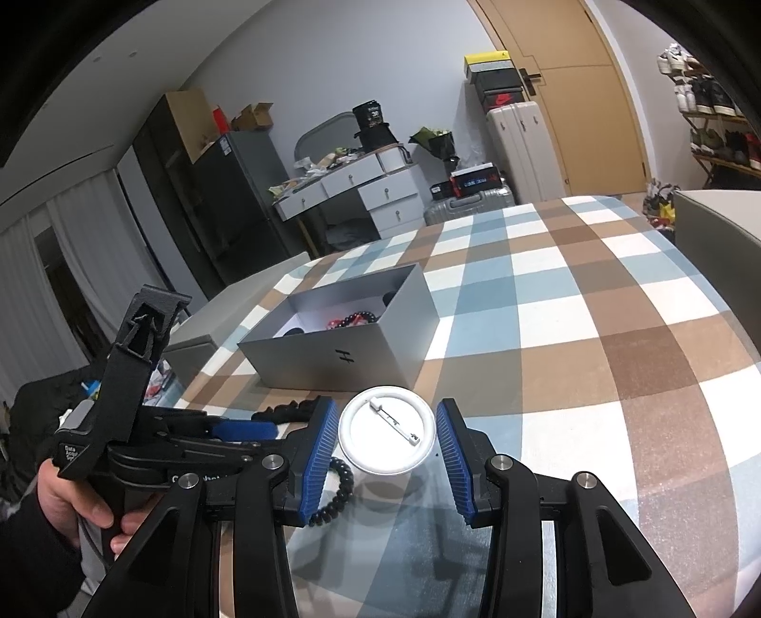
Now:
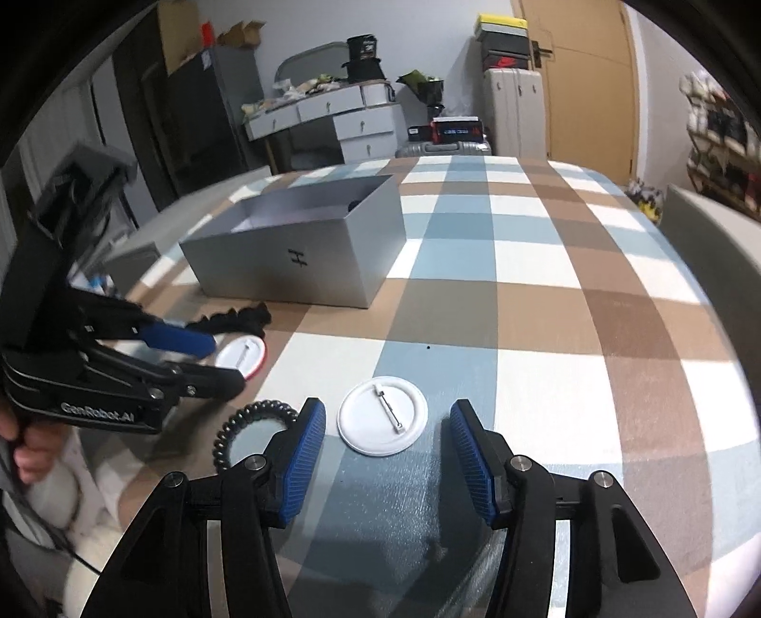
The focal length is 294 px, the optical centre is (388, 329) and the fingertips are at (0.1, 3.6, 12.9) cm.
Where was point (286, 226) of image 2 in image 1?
[331, 329]
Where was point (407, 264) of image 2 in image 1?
[442, 344]
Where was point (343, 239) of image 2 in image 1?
[380, 339]
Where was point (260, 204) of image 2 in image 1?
[305, 300]
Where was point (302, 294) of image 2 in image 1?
[352, 384]
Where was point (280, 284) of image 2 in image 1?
[333, 378]
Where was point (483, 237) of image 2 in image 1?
[507, 303]
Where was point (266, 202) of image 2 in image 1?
[310, 298]
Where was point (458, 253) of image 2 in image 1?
[485, 325]
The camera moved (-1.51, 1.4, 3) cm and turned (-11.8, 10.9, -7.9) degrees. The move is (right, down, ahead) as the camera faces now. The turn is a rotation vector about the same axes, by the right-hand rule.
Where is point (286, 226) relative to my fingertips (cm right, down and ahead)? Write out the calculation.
Match in image 1: (331, 329)
Lens distortion: too large to triangulate
Depth by eye ≈ 16.4 cm
Right of the camera ≈ -6.2 cm
Down from the camera ≈ -6.3 cm
Offset = (right, down, depth) − fingertips = (-6.2, -6.3, 16.4) − (0.1, 3.6, 12.9) = (-6.3, -9.9, 3.5) cm
Between the fingers? no
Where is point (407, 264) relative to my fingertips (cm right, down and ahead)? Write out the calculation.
Match in image 1: (442, 344)
Lens distortion: small
Without the rotation = (442, 344) rotated by (11.8, -10.9, 7.9) degrees = (387, 287)
Parallax in y = 287 − 264 = 23 px
Pixels from centre = 287 − 329 = -42 px
Depth = (focal length × move down − pixels from centre × move ahead) / parallax = (294 × 1.4 − (-42) × 3) / 23 = (411.6 − (-126)) / 23 = 537.6 / 23 = 23.4 cm
Right of the camera ≈ 1.6 cm
Down from the camera ≈ -5.3 cm
Offset = (right, down, depth) − fingertips = (1.6, -5.3, 23.4) − (0.1, 3.6, 12.9) = (1.5, -8.9, 10.5) cm
Between the fingers? no
